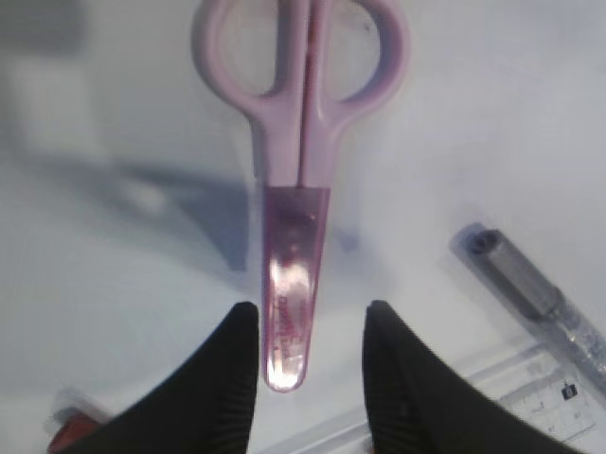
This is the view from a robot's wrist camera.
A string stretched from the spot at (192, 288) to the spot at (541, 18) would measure 12.5 cm.
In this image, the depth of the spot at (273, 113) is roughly 12.7 cm.
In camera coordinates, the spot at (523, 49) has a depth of 13.1 cm.
